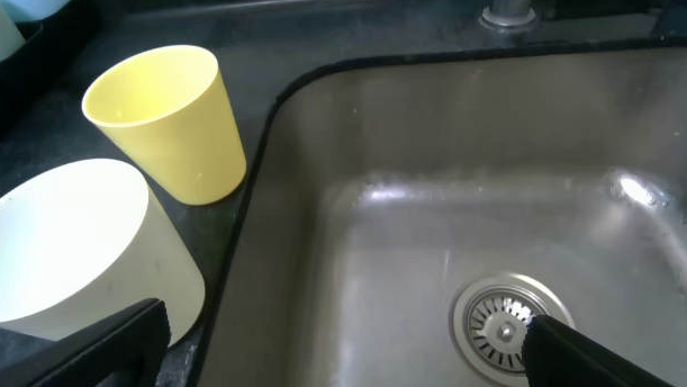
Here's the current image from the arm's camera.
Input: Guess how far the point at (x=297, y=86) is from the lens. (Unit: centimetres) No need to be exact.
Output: About 35 centimetres.
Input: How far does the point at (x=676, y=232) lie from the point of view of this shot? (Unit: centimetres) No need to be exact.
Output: Roughly 38 centimetres from the viewpoint.
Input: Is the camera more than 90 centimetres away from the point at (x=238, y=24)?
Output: No.
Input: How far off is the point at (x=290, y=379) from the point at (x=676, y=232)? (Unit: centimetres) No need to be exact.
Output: approx 42 centimetres
